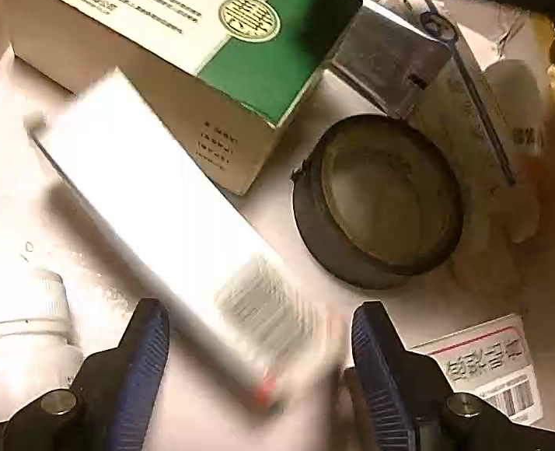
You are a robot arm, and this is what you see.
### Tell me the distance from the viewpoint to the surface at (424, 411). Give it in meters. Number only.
0.080

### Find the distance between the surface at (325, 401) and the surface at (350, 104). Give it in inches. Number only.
4.1

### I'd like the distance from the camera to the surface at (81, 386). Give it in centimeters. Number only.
8.3

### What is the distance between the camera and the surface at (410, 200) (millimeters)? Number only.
153

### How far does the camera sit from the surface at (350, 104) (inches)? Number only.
6.8

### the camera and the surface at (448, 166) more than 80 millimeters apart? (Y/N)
Y

